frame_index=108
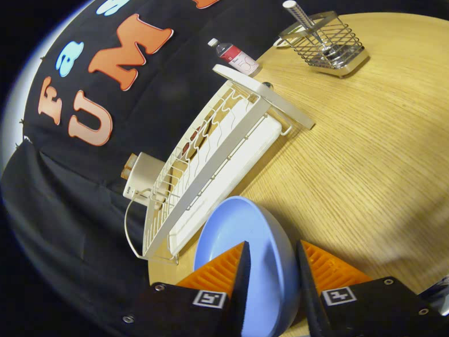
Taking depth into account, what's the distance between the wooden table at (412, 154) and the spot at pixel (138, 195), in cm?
Around 67.3 centimetres.
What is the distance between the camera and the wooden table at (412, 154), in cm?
Around 9.3 centimetres.
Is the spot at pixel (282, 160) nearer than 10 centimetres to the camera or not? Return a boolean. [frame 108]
False
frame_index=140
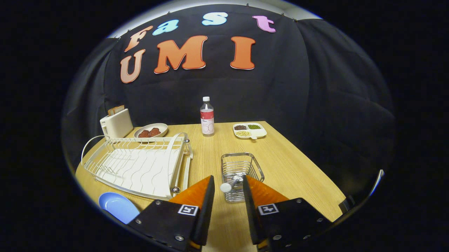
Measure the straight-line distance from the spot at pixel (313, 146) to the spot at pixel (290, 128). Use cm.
Around 25.3 centimetres.
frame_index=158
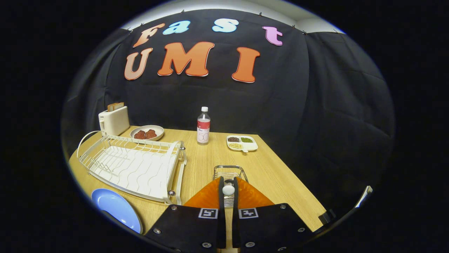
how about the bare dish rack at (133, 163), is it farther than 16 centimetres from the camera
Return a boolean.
True
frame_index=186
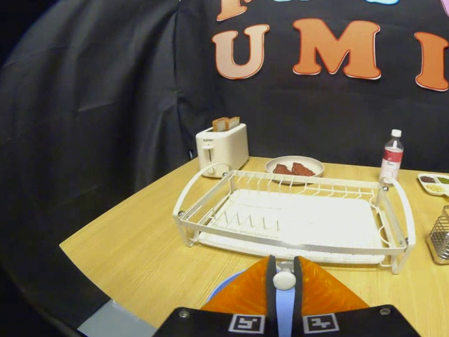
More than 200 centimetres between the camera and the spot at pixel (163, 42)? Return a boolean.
False
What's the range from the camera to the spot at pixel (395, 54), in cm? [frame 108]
Around 11.0 centimetres.
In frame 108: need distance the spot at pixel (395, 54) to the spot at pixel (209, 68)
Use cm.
Around 68.4 centimetres.
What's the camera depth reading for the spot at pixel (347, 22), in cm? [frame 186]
Around 52.4 centimetres.
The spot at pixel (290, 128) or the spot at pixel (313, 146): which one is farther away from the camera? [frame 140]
The spot at pixel (290, 128).
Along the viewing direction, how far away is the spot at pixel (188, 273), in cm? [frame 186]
Around 32.4 centimetres.
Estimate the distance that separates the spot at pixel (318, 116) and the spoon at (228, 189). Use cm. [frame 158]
Around 79.8 centimetres.
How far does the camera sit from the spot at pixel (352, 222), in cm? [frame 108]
Around 12.3 centimetres.
